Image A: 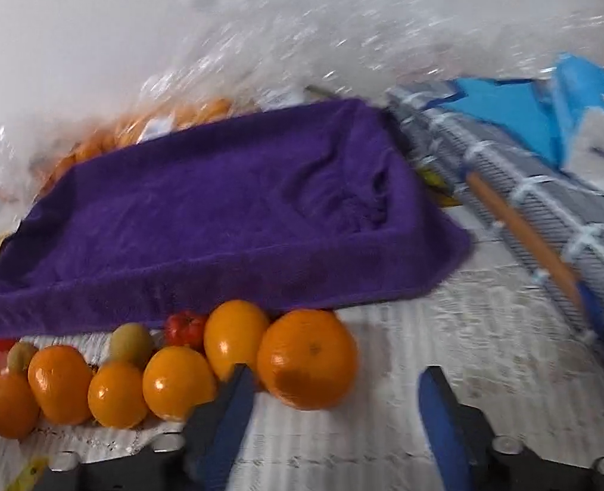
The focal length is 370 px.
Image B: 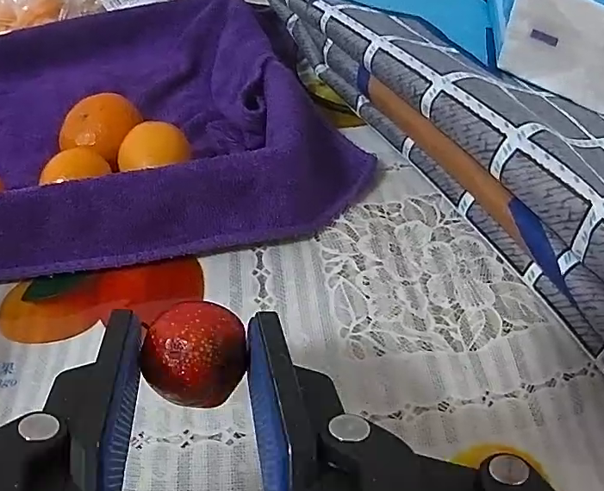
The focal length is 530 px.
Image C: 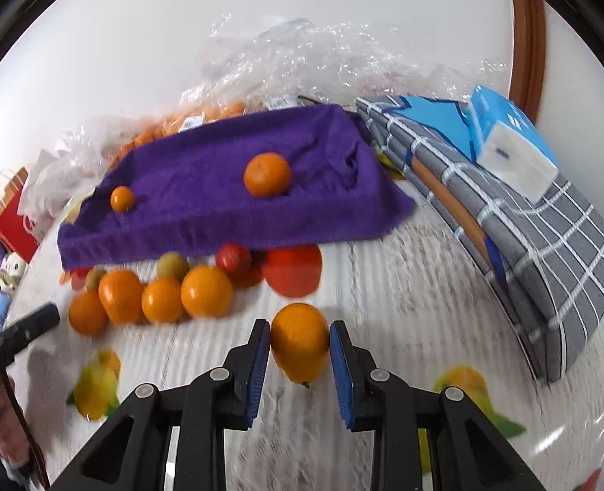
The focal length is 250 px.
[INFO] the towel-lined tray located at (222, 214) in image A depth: 10.5 inches.
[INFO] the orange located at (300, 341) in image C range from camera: 4.1 inches.
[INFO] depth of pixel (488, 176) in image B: 7.6 inches.
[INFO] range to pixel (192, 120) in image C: 14.3 inches.
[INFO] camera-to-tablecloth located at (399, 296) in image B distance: 7.5 inches.
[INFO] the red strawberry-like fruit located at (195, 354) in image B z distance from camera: 4.3 inches.
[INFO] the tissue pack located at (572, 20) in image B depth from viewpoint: 8.7 inches.
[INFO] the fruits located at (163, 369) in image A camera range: 5.7 inches.
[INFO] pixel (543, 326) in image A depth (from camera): 5.9 inches.
